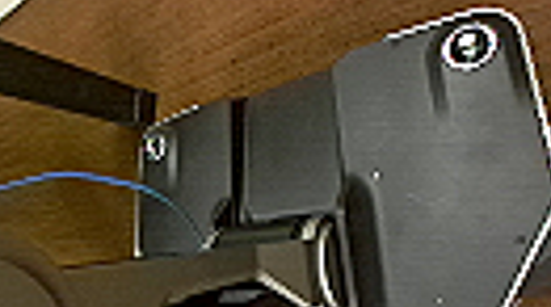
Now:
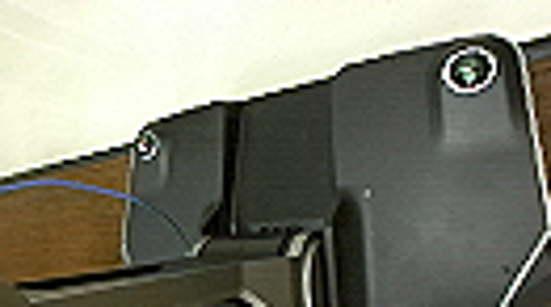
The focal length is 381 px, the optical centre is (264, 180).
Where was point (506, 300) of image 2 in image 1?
[523, 272]
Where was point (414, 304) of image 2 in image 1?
[430, 282]
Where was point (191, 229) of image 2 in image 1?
[203, 223]
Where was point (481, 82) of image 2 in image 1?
[481, 57]
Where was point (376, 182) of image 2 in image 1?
[384, 165]
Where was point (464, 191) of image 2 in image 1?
[473, 166]
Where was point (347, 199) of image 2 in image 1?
[356, 183]
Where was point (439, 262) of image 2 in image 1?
[453, 238]
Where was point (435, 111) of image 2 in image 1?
[438, 89]
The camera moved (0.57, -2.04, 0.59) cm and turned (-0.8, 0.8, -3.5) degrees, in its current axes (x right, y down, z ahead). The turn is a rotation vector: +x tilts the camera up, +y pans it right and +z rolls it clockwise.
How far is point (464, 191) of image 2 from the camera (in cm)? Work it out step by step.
Same point in image 1: (473, 166)
Lens distortion: small
Corrected for the turn = (473, 166) rotated by (0.8, -0.8, 3.5) degrees = (467, 173)
Disparity in y = 173 - 191 = -18 px
Pixels from centre = 173 - 180 = -7 px
Depth = (focal length * move down - pixels from centre * move ahead) / disparity = (381 * (-2.04) - (-7) * 0.59) / (-18) = (-777.24 - (-4.13)) / (-18) = -773.11 / (-18) = 43.0 cm
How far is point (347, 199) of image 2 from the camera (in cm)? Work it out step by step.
Same point in image 1: (356, 183)
Lens distortion: small
Corrected for the turn = (356, 183) rotated by (0.8, -0.8, 3.5) degrees = (350, 183)
Disparity in y = 183 - 199 = -16 px
Pixels from centre = 183 - 180 = 3 px
Depth = (focal length * move down - pixels from centre * move ahead) / disparity = (381 * (-2.04) - 3 * 0.59) / (-16) = (-777.24 - 1.77) / (-16) = -779.01 / (-16) = 48.7 cm
